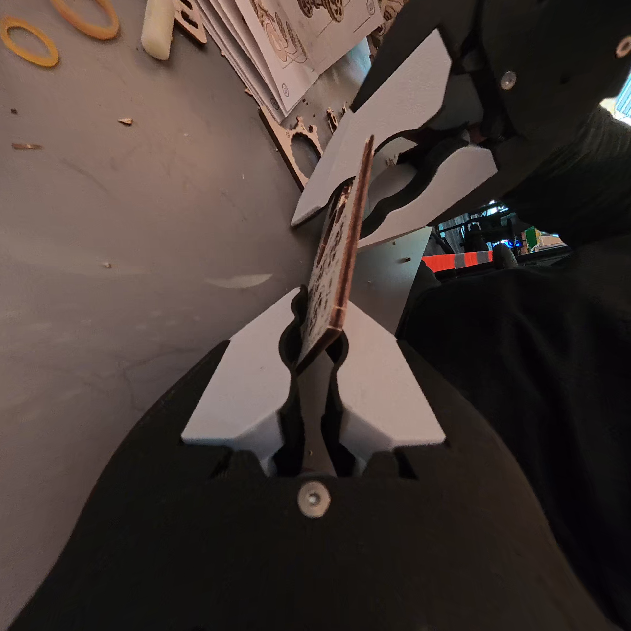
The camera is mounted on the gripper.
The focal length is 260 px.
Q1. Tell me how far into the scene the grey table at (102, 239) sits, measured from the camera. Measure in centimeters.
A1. About 9 centimeters.

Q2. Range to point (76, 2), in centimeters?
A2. About 10 centimeters.

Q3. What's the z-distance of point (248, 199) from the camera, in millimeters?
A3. About 144 millimeters.

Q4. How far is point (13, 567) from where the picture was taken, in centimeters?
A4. About 7 centimeters.

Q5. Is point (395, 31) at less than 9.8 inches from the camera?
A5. Yes.

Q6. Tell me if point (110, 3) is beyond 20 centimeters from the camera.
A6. No.

